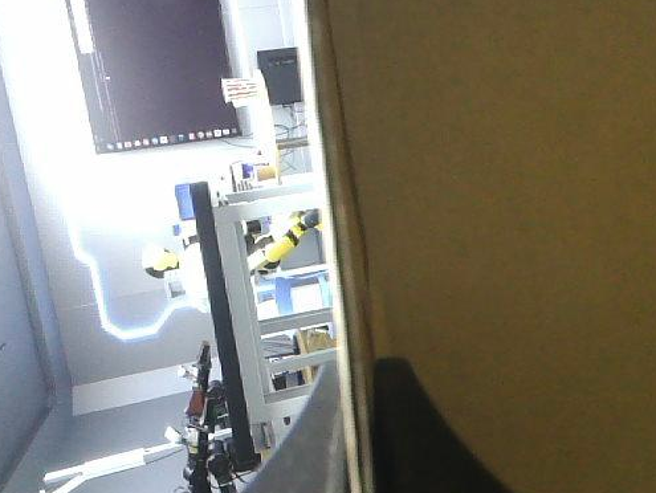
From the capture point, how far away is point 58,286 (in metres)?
5.197

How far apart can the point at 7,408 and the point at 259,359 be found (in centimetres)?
321.1

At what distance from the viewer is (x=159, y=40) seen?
16.647 ft

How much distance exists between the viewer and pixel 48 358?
16.672ft

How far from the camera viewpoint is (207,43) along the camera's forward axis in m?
5.151

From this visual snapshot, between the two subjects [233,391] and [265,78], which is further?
[265,78]

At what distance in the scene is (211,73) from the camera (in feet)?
16.986

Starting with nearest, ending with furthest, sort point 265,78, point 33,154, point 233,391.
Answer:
point 233,391 < point 265,78 < point 33,154

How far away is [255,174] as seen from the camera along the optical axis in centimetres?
383.4

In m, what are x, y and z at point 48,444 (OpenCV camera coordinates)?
(-1.946, 1.385, 4.752)

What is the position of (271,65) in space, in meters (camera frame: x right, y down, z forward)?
(-0.351, -1.122, 4.068)

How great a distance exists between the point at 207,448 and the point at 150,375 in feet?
11.555

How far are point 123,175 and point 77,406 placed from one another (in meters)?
1.810

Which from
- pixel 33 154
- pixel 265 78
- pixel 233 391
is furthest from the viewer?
pixel 33 154

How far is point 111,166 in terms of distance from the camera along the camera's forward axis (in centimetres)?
513.9

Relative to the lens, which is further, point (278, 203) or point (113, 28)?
point (113, 28)

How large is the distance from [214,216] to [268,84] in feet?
7.801

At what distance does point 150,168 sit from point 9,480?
2.346m

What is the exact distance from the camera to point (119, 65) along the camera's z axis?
5042 millimetres

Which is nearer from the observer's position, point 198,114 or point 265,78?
point 265,78

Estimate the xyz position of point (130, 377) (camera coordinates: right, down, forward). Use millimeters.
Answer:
(-1573, 1044, 5374)

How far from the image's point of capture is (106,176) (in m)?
5.145

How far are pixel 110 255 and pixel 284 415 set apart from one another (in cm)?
358.1
